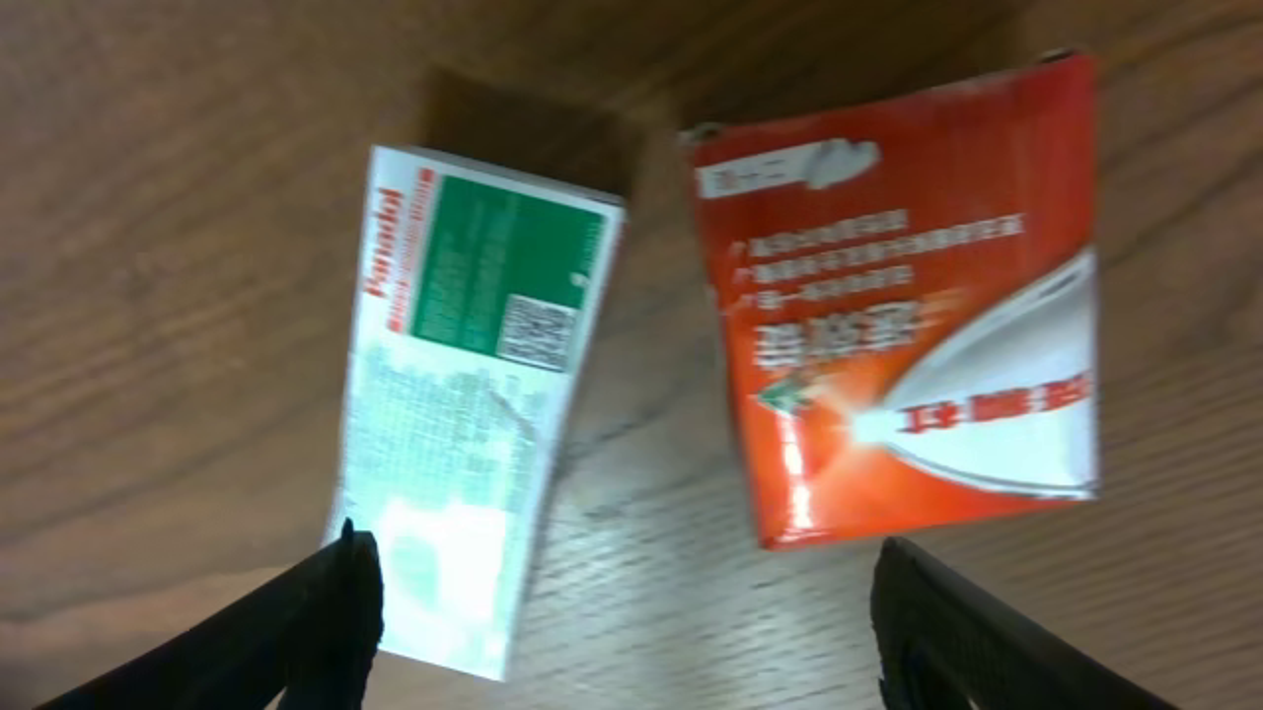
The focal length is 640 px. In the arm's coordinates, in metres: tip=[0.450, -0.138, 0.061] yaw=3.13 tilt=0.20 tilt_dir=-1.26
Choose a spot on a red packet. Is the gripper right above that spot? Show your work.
Red packet: pixel (896, 210)
Where the gripper would land: (645, 423)
Offset right in the image ~ 0.045 m
Offset up in the image ~ 0.055 m
Image right, in the arm's axes = (cos(yaw), sin(yaw)) = (cos(3.13), sin(3.13)) = (-1.000, 0.012)
Image up, in the arm's axes = (-sin(yaw), cos(yaw)) = (-0.012, -1.000)
Move = offset right * image right + offset up * image up = 0.045 * (-1.000, 0.012) + 0.055 * (-0.012, -1.000) = (-0.046, -0.054) m
Goal = tip + move = (0.450, -0.138) + (-0.046, -0.054) = (0.404, -0.192) m
Distance to move = sqrt((-0.046)**2 + (-0.054)**2) = 0.071 m
Lined up (within 0.02 m)? 0.071 >= 0.02, so no
